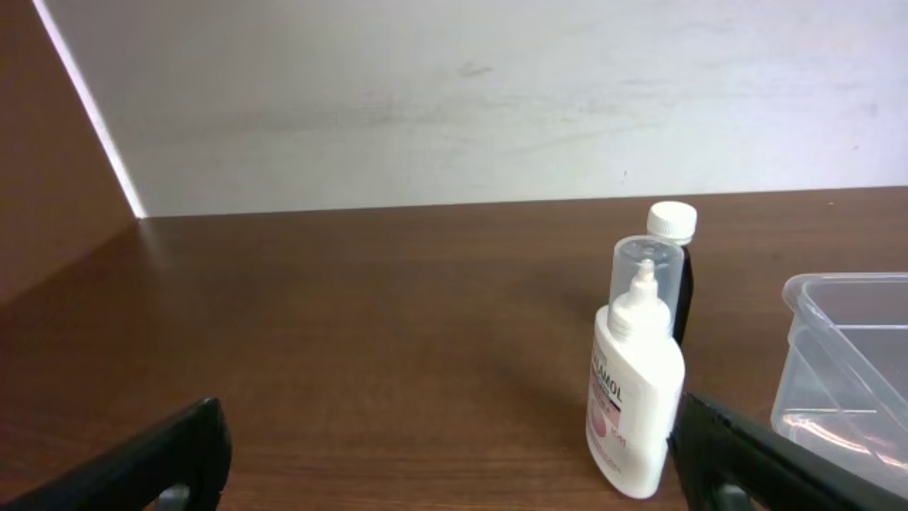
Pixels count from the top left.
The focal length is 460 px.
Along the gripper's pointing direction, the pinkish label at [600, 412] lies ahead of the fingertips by twelve centimetres.
